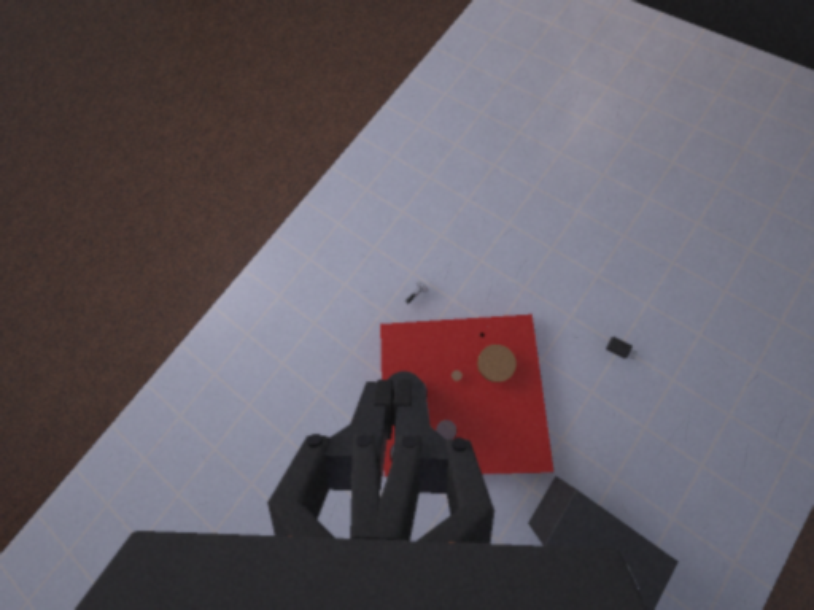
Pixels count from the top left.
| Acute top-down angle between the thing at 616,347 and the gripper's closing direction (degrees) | 29 |
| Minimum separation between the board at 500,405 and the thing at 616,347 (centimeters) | 7 |
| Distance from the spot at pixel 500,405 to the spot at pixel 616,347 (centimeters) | 12 |
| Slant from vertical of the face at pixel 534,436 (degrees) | 90 |
